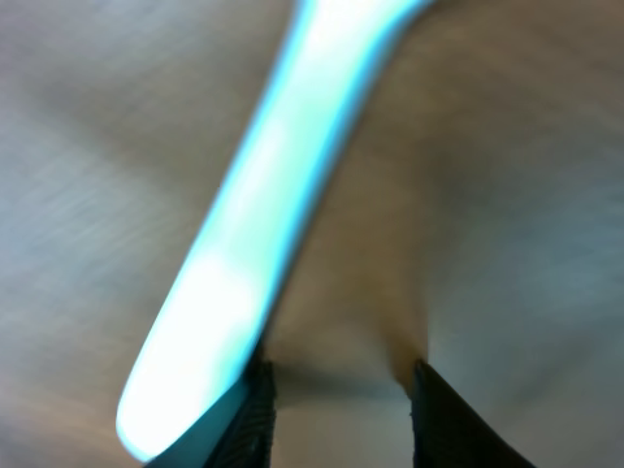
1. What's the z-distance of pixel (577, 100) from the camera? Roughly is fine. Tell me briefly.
Estimated at 3 inches.
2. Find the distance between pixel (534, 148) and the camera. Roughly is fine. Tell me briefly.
3 inches, roughly.
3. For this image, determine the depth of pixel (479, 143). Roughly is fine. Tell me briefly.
3 inches or so.
